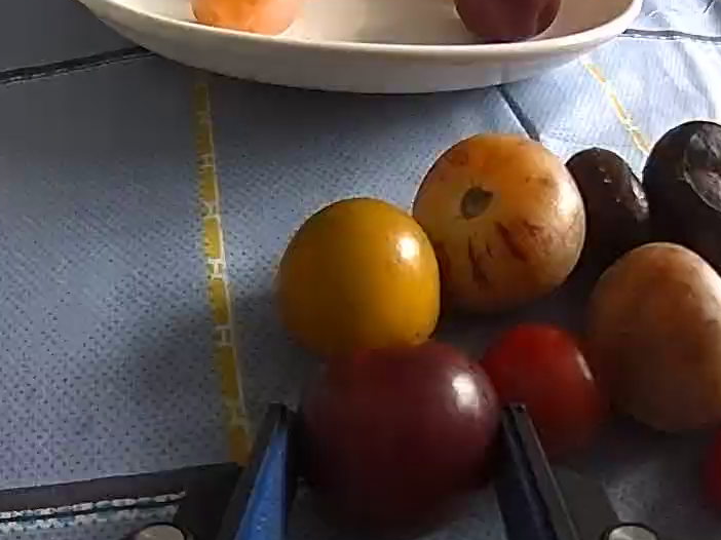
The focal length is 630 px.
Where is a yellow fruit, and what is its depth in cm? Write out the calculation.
Pixel: (359, 265)
Edge pixels: (276, 286), (436, 264)
Span in pixels = √((436 - 276)² + (286 - 264)²) = 162 px
Real span ≈ 3.5 cm
Distance from the camera = focal length × real span / span in pixels = 630 × 3.5 / 162 = 13.6 cm
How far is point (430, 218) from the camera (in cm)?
15.3
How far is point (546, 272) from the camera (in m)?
0.147
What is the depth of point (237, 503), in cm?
8.8
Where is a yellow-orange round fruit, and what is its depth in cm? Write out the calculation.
Pixel: (502, 215)
Edge pixels: (470, 138), (533, 299)
Span in pixels = √((533 - 470)² + (299 - 138)²) = 173 px
Real span ≈ 4.4 cm
Distance from the camera = focal length × real span / span in pixels = 630 × 4.4 / 173 = 16.0 cm
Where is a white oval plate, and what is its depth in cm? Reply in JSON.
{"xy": [382, 29], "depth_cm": 23.1}
